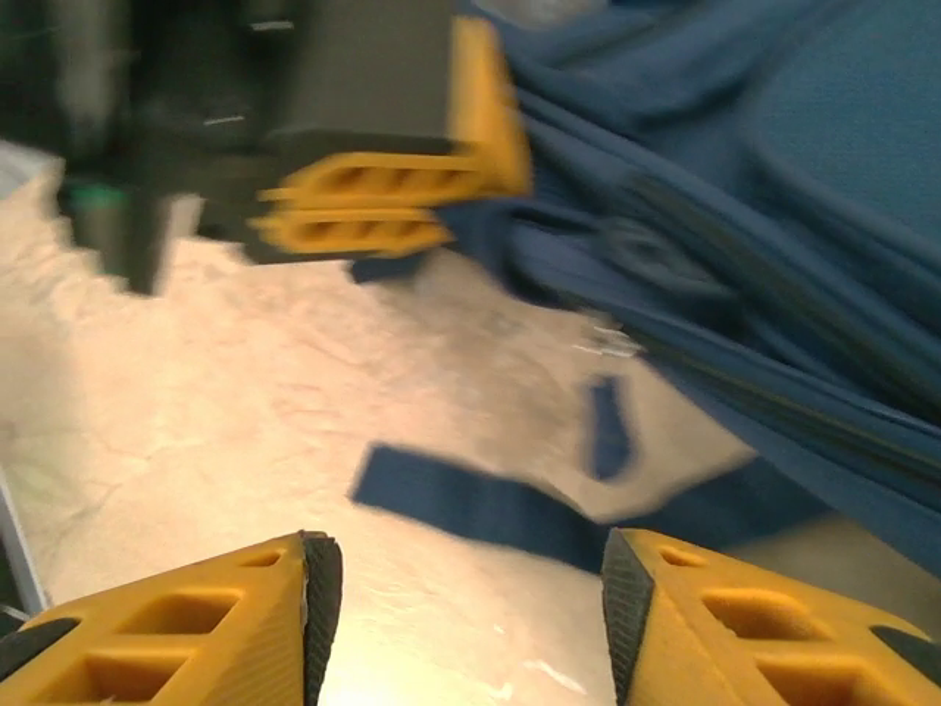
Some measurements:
(1) How far would my fingertips travel in a straight line to get to the loose dark strap at (471, 508)? A rough figure will do. Answer in a sentence.
Solution: The loose dark strap at (471, 508) sits 123 millimetres from the gripper's fingertips.
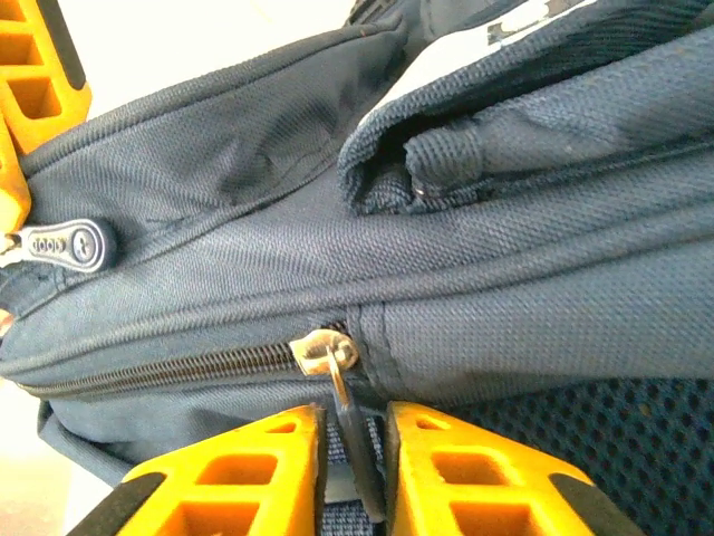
(2) How far would my fingertips travel in a straight line to get to the zipper teeth at (167, 369)? A rough figure will do. Answer in a sentence.
Solution: The zipper teeth at (167, 369) sits 49 millimetres from the gripper's fingertips.
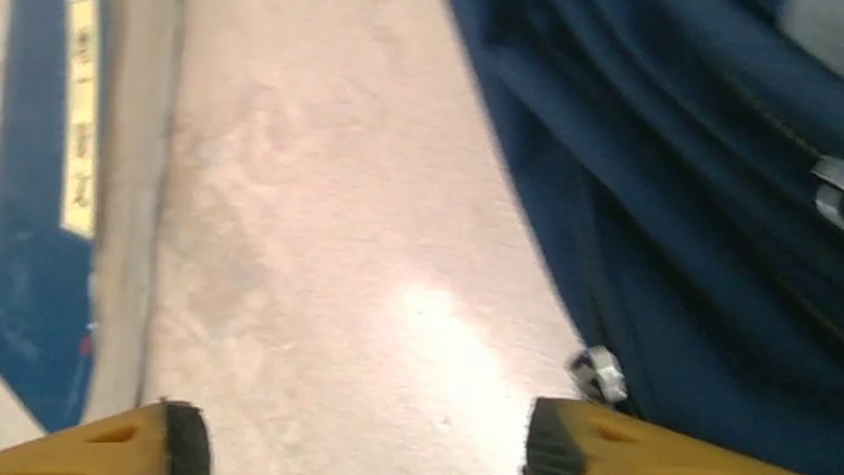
(3) How far would my fingertips travel in a straight line to get to the bag at (708, 125)? A rough figure will do. Tell me briefly.
Solution: The bag at (708, 125) sits 65 millimetres from the gripper's fingertips.
